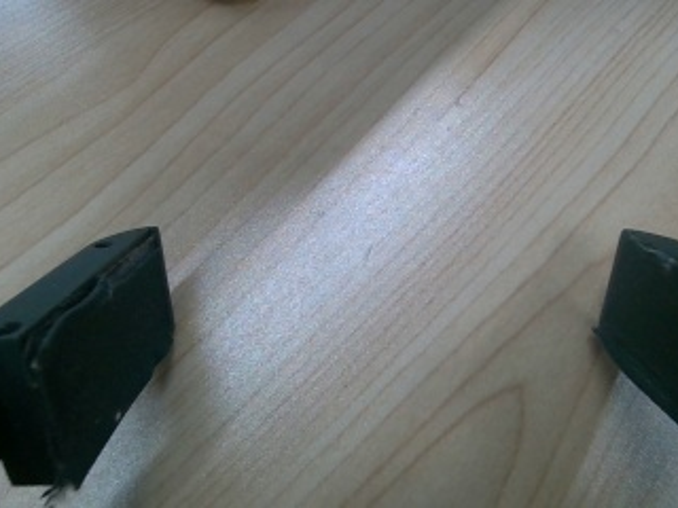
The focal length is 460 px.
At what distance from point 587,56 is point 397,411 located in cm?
11.6

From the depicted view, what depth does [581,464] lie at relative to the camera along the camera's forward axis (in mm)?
90

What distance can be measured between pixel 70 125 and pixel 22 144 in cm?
1.3

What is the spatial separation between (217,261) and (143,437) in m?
0.04

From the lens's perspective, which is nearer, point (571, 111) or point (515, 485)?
point (515, 485)

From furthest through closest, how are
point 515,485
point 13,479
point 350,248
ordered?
point 350,248
point 515,485
point 13,479

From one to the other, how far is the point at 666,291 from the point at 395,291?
0.05 meters

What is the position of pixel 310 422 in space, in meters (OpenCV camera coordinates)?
(-0.006, 0.034, 0.094)

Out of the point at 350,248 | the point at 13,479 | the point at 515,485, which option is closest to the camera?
the point at 13,479

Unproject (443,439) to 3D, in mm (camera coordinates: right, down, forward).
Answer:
(21, 38, 92)

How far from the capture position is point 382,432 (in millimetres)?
93

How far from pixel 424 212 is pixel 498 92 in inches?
1.76

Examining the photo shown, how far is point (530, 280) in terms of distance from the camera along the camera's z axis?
4.12 inches

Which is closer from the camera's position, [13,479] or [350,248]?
[13,479]

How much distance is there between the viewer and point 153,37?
5.35 inches

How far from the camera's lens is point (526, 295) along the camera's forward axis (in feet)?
0.34

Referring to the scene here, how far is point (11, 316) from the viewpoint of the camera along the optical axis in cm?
6.1

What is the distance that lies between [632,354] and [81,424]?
0.295ft

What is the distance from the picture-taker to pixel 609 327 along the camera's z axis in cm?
8.9

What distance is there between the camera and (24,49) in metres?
0.14

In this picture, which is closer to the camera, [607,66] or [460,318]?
[460,318]

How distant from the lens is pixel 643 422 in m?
0.09

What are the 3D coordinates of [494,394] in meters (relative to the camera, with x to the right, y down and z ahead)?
(0.033, 0.030, 0.095)
